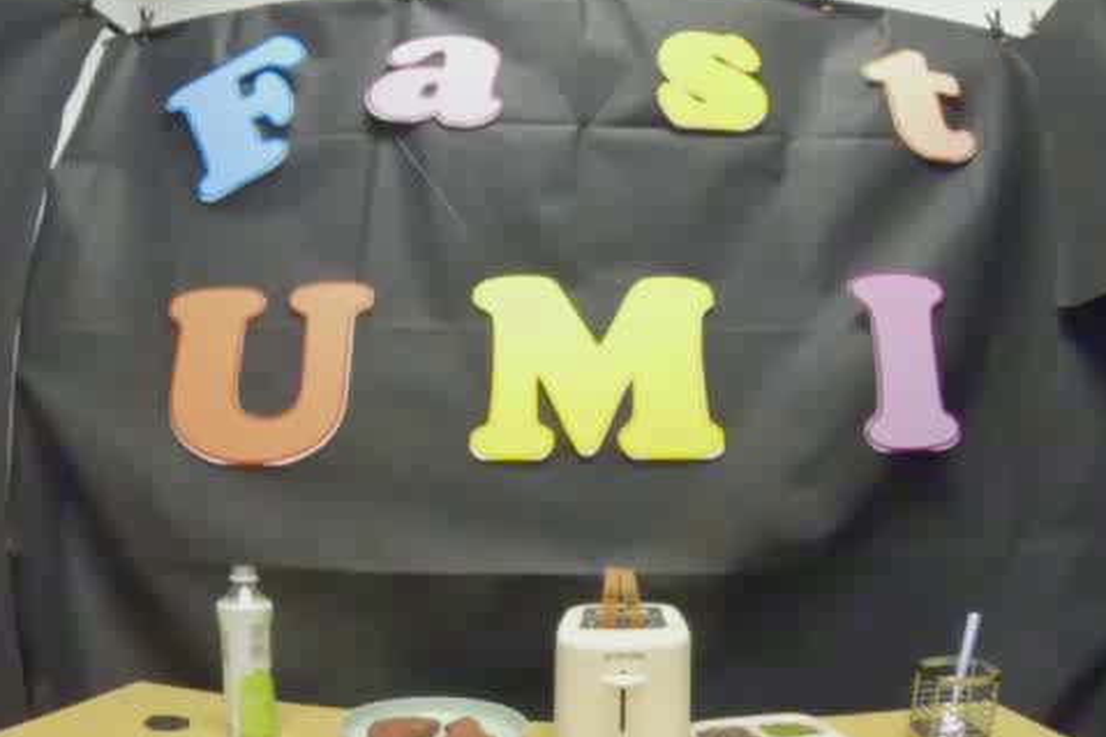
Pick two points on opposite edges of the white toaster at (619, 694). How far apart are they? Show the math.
Real span ≈ 11.6 cm
Opposite edges: (557, 694), (689, 694)
Span in pixels = 689 − 557 = 132 px
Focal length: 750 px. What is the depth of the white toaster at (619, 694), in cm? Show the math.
Distance = focal length × real span ÷ span in pixels = 750 × 11.6 ÷ 132 = 65.9 cm
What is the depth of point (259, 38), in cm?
106.1
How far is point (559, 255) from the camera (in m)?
1.003
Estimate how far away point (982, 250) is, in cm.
94.4
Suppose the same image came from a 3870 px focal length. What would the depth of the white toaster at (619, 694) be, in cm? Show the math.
Distance = focal length × real span ÷ span in pixels = 3870 × 11.6 ÷ 132 = 340.1 cm
